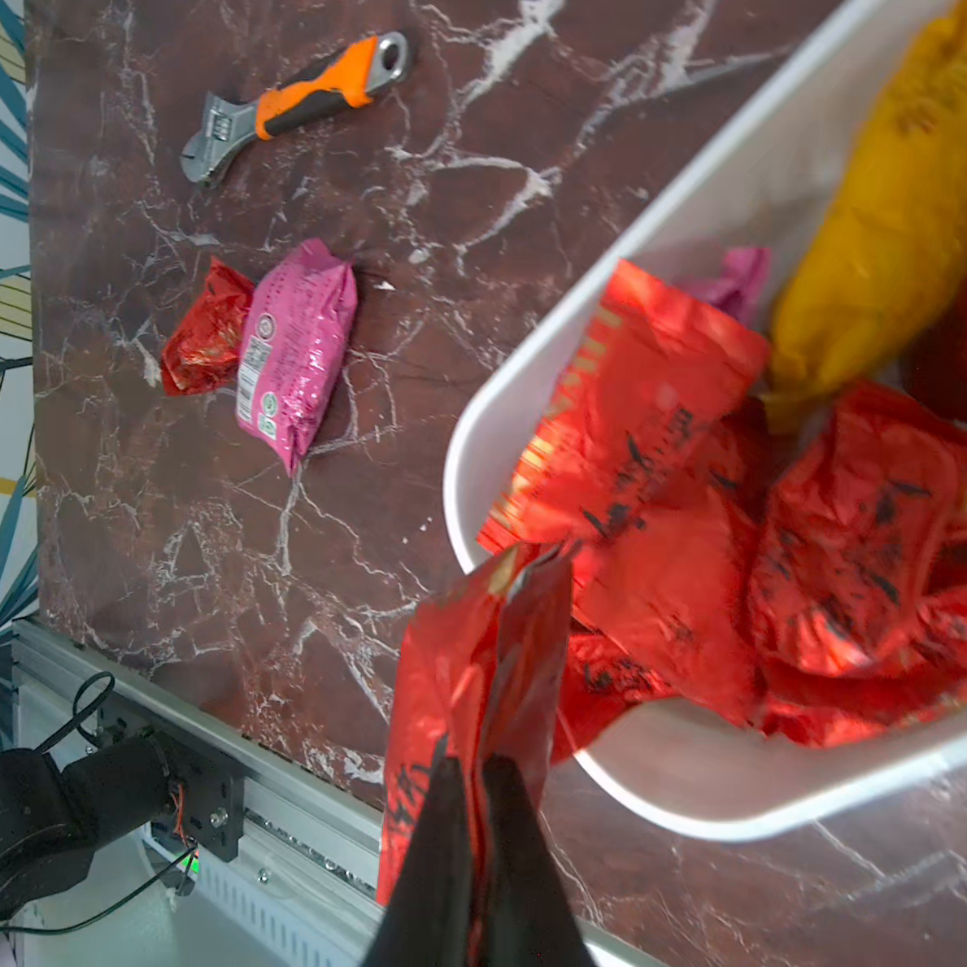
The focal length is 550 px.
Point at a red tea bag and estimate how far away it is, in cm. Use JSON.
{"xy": [201, 355], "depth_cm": 35.9}
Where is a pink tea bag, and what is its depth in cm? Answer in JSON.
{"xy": [303, 301], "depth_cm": 31.1}
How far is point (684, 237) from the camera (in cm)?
18.0
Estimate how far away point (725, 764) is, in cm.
18.5
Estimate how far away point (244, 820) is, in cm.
41.2
